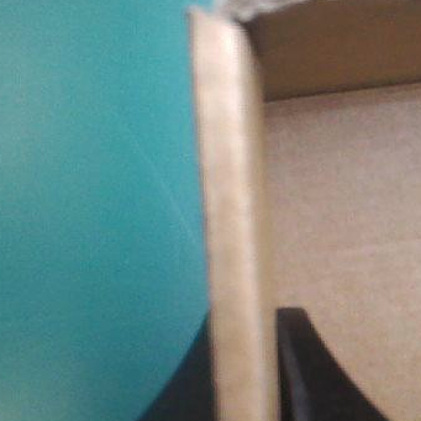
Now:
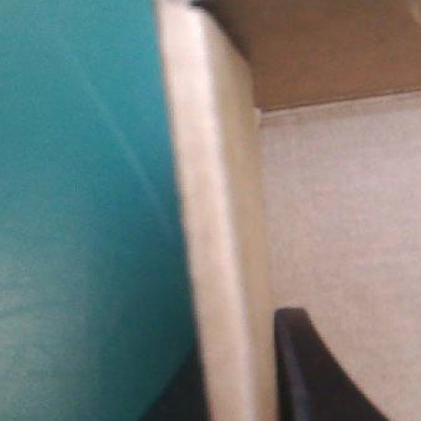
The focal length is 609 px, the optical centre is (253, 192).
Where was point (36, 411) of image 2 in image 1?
[145, 369]
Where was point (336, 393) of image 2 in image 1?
on the gripper
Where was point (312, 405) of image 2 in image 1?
on the gripper
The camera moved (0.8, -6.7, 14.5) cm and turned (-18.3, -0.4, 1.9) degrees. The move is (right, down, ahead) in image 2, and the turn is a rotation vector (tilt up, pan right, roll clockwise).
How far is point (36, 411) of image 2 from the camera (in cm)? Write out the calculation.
In image 1: (145, 369)
Lens distortion: small
Corrected for the turn = (145, 369) rotated by (18.3, 0.4, -1.9) degrees = (156, 173)
Disparity in y = 173 - 411 = -238 px
Pixels from centre = 173 - 192 = -19 px
Depth = (focal length * move down - pixels from centre * move ahead) / disparity = (609 * (-6.7) - (-19) * 14.5) / (-238) = (-4080.3 - (-275.5)) / (-238) = -3804.8 / (-238) = 16.0 cm
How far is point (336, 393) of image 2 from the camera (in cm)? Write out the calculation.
In image 1: it moves with the camera, so can't triangulate
Depth ≈ 8.5 cm
